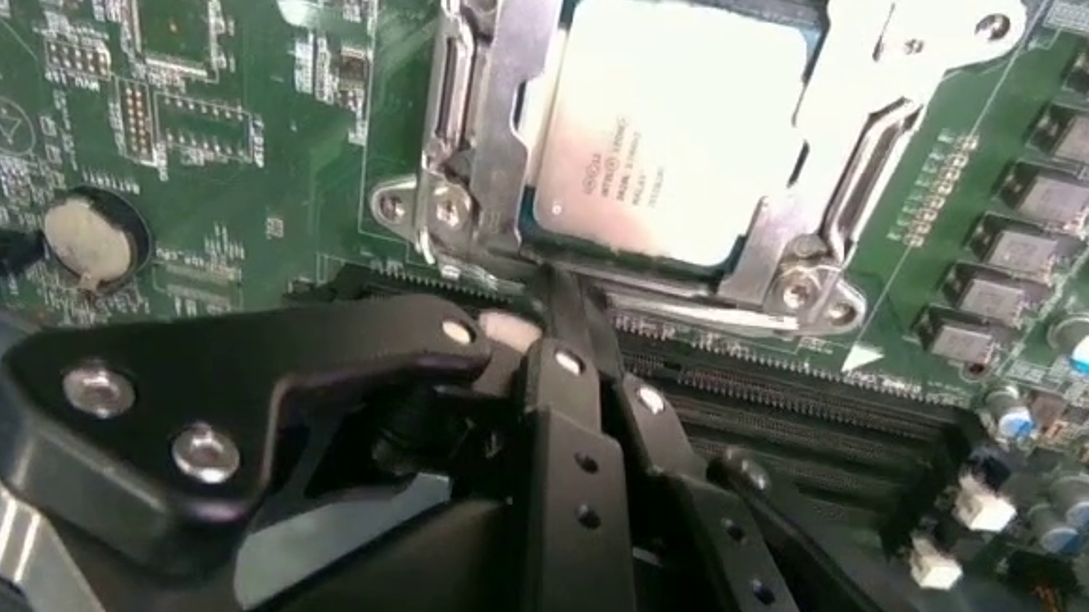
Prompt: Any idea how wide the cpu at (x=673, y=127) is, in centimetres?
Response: 4.4

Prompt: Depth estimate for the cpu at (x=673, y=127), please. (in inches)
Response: 5.1

